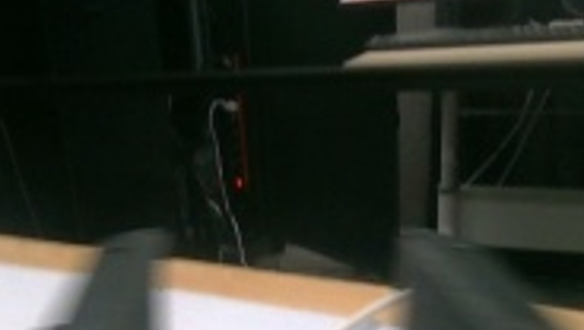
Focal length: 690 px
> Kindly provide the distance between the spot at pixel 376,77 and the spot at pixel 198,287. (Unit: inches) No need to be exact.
27 in or so.
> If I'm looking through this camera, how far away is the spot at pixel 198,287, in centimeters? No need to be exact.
Around 57 cm.
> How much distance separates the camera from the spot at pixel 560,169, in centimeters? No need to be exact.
215 cm, roughly.
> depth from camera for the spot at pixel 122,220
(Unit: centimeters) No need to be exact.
186 cm from the camera.
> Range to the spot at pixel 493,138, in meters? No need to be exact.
Depth: 2.17 m.
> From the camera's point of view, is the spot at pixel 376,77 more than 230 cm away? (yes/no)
no
